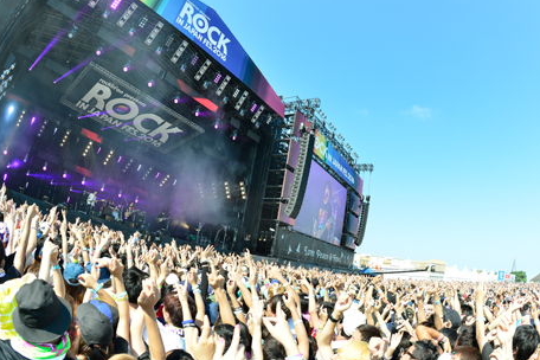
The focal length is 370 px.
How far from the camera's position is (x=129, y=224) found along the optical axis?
1880 cm

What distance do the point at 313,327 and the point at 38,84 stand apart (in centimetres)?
1677

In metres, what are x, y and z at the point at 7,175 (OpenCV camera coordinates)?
(-12.14, -0.17, 17.51)

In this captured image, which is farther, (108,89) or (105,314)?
(108,89)

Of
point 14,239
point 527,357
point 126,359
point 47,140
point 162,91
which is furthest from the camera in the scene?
point 47,140

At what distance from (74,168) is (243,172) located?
10.1m

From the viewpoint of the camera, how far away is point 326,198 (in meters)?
28.9

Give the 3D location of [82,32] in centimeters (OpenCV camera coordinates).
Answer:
(-672, -526, 1369)

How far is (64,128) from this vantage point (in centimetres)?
2032

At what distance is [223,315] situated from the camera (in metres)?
3.16

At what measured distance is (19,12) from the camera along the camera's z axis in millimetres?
11313

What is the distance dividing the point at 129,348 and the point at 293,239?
22.8 metres

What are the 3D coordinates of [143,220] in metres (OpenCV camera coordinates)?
(-7.23, 2.37, 21.50)

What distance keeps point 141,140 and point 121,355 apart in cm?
1962

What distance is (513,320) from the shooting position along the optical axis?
2392 millimetres

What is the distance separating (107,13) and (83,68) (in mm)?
3189

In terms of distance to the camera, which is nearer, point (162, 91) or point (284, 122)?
point (162, 91)

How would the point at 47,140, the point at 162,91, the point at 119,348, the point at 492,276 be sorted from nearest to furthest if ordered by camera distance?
1. the point at 119,348
2. the point at 162,91
3. the point at 47,140
4. the point at 492,276

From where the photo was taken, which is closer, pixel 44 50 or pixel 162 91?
pixel 44 50

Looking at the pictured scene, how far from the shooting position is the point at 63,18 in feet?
42.2

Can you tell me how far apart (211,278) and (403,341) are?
6.75 feet

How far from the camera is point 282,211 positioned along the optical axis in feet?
77.4

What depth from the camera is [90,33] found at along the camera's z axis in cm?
1380
